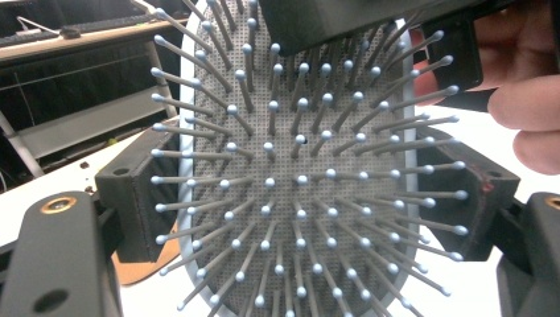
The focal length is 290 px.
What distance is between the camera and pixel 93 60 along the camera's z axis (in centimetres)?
149.1

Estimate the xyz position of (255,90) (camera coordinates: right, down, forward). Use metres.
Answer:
(-0.008, -0.022, 0.090)

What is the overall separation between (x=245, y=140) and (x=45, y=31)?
1.611m

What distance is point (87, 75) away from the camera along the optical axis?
1.492 m

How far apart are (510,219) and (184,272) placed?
0.230m

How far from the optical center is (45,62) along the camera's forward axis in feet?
2.831

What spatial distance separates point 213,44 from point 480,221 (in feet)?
0.301

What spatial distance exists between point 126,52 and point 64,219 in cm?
184.5

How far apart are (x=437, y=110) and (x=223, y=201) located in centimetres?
47.8

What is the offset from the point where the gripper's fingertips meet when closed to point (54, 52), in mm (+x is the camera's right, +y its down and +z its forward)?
(-699, -324, 767)

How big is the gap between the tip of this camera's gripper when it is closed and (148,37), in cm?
120.6

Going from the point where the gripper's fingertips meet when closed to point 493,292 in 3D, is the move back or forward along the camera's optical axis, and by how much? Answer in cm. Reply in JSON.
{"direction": "forward", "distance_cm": 9.3}

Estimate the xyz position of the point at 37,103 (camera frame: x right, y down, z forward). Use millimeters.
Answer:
(-1173, -268, 1372)

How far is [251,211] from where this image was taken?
0.090 meters

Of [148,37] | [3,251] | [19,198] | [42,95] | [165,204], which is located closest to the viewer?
[3,251]

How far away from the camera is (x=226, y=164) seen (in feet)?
0.296

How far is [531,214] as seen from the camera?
0.065m

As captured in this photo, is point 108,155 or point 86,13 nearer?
point 108,155

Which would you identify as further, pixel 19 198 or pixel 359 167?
pixel 19 198

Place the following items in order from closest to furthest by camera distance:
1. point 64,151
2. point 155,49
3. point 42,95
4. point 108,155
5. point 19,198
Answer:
point 19,198 → point 108,155 → point 42,95 → point 155,49 → point 64,151

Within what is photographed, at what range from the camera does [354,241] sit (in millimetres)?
91

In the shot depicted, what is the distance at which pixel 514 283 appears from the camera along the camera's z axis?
0.226 feet

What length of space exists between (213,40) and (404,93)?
0.206 ft

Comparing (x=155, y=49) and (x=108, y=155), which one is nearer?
(x=108, y=155)

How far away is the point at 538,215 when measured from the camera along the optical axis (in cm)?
6.3

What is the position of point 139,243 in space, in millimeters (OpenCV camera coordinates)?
(-37, 22, 74)

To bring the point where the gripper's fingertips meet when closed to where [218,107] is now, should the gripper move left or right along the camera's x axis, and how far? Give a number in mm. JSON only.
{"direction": "left", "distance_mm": 24}
